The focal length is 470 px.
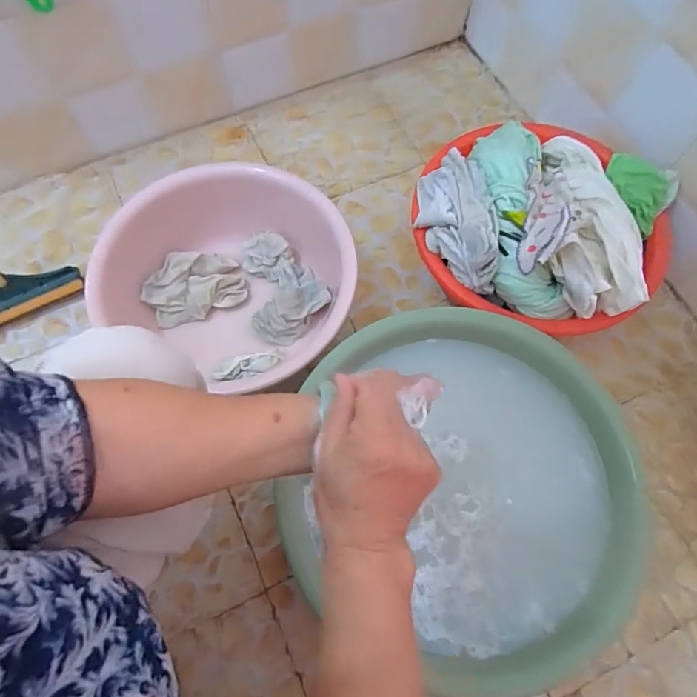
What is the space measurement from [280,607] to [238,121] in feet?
3.062

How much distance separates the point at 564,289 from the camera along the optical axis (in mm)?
680

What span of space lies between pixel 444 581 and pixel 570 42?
98.7cm

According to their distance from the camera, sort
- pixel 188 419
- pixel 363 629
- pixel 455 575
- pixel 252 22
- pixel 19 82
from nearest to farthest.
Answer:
pixel 363 629
pixel 188 419
pixel 455 575
pixel 19 82
pixel 252 22

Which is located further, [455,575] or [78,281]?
[78,281]

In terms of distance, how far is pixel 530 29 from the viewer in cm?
96.4

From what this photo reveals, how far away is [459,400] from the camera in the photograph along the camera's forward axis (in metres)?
0.655

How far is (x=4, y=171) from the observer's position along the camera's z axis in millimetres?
877

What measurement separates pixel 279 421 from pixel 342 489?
0.238 feet

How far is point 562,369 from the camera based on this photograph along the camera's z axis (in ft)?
2.151

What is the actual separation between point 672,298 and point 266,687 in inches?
35.75

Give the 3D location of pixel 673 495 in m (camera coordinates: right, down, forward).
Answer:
(0.501, 0.227, 0.720)

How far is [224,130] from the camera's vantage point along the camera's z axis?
0.991 metres

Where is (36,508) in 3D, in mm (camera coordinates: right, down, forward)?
(-171, 88, 255)

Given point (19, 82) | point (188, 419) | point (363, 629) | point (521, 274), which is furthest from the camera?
point (19, 82)

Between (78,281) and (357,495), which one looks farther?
(78,281)

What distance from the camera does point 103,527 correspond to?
0.353 metres

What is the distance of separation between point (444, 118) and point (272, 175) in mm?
480

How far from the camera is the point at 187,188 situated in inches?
30.05

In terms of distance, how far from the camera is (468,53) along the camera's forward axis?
1082mm

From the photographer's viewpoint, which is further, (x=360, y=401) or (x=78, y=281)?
(x=78, y=281)

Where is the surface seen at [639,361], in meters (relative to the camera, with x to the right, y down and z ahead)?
(0.506, 0.022, 0.812)

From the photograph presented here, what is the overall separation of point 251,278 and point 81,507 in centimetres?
61.0
